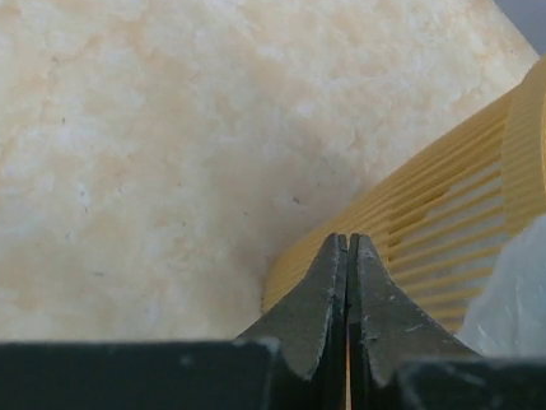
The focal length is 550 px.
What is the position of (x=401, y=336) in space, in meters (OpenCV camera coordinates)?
(0.019, 0.020, 0.082)

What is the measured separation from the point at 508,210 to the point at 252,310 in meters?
0.281

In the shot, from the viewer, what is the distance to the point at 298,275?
0.367 meters

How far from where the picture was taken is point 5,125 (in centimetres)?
39.2

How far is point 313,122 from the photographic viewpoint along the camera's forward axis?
479mm

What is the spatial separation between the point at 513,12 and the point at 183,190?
483 millimetres

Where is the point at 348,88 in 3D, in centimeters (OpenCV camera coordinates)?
(7.0, -10.8, 50.2)

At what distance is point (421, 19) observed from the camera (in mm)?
560

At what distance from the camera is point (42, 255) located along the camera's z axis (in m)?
0.379

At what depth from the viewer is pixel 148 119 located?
427mm

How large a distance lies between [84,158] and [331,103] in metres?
0.211

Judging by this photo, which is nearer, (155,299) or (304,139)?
(155,299)

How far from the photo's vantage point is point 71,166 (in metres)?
0.399

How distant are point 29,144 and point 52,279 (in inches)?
3.66

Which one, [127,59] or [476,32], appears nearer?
[127,59]

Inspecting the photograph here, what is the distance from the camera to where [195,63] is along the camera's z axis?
454mm

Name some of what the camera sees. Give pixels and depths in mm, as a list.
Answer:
- bin wall (461,215): 203 mm
